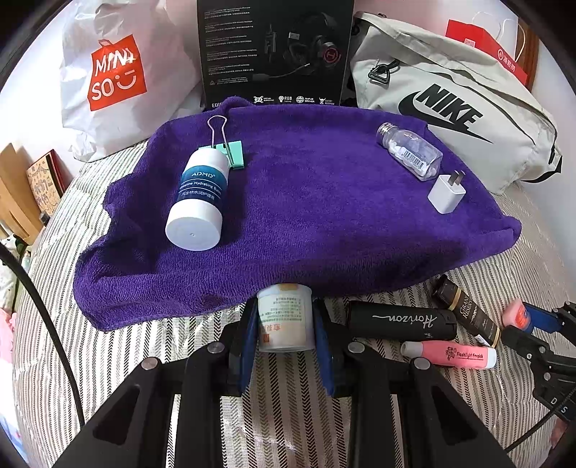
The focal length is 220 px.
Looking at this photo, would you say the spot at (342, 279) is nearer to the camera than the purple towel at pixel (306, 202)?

Yep.

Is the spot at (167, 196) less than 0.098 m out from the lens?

Nope.

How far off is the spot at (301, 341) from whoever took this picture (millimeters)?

The depth is 95 mm.

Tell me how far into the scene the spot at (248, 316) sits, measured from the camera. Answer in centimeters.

Approximately 9.7 cm.

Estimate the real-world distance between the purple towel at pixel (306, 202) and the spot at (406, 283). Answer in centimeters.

approx 9.5 cm

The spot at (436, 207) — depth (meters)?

0.174 m, roughly.

